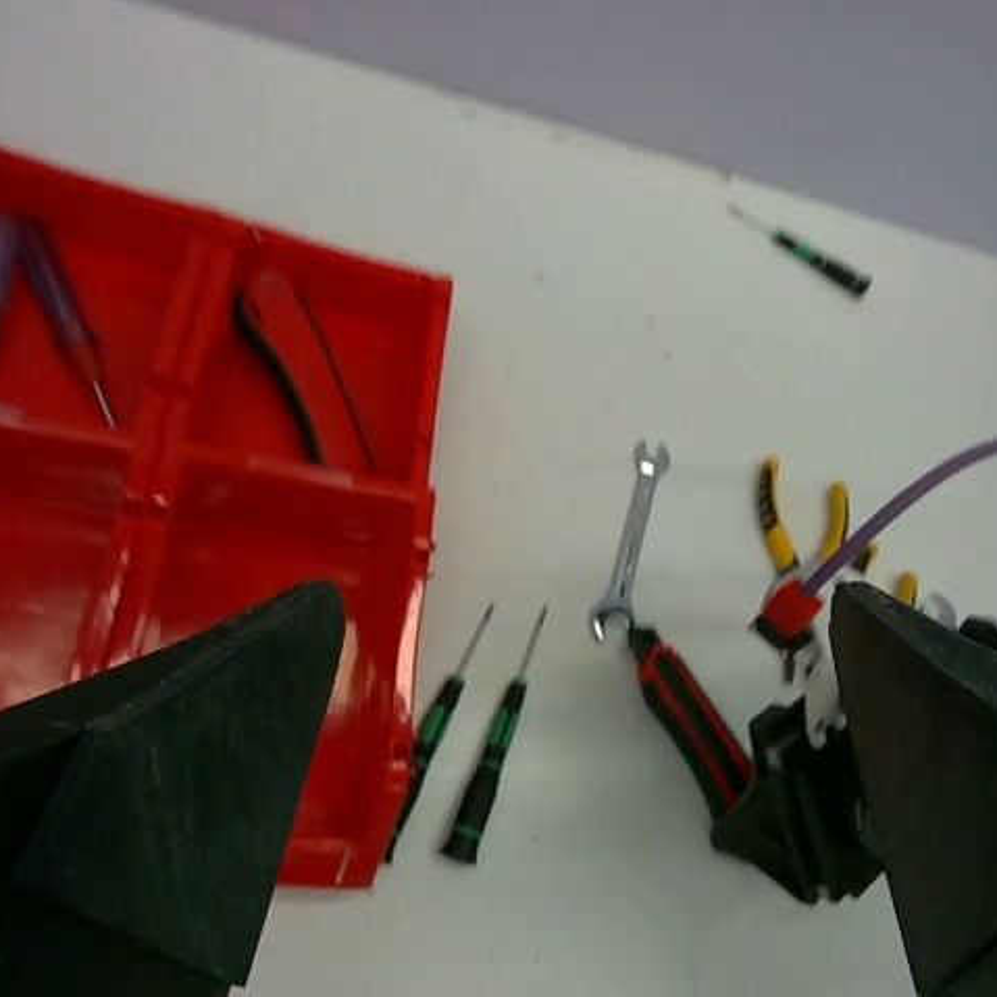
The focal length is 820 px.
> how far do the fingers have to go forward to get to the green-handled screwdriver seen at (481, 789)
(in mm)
around 69 millimetres
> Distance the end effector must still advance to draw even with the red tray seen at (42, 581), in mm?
around 128 millimetres
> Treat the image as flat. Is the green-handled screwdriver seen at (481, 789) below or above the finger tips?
below
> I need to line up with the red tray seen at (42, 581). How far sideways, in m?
0.260 metres to the left
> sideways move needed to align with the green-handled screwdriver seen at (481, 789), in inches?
2.5 inches to the left
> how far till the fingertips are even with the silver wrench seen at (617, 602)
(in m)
around 0.189 metres
